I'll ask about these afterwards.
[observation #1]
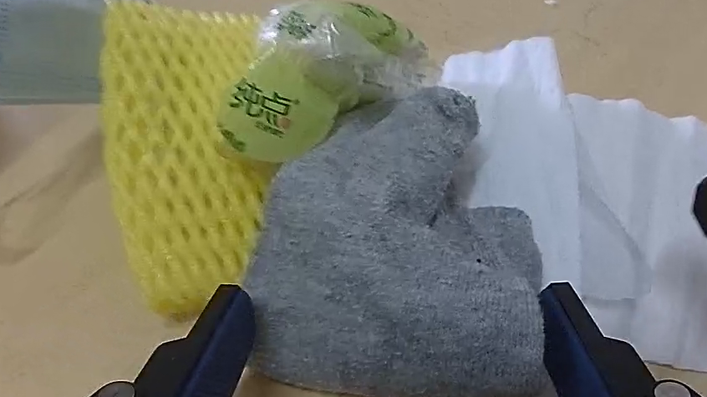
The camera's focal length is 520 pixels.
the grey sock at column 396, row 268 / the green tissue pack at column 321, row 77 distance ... 58mm.
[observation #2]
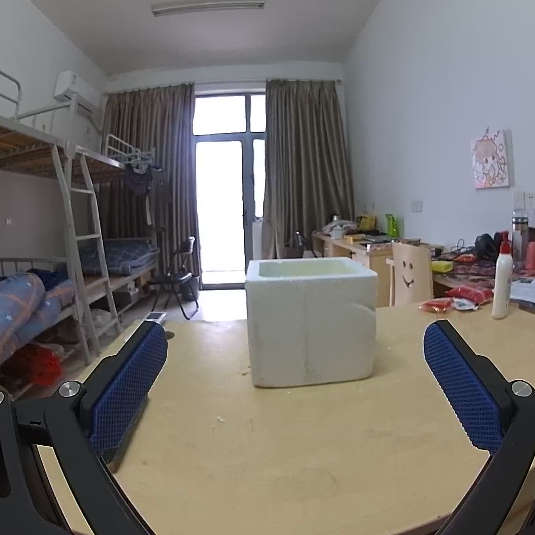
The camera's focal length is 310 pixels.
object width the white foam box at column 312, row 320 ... 176mm.
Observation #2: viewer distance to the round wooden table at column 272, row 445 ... 278mm.
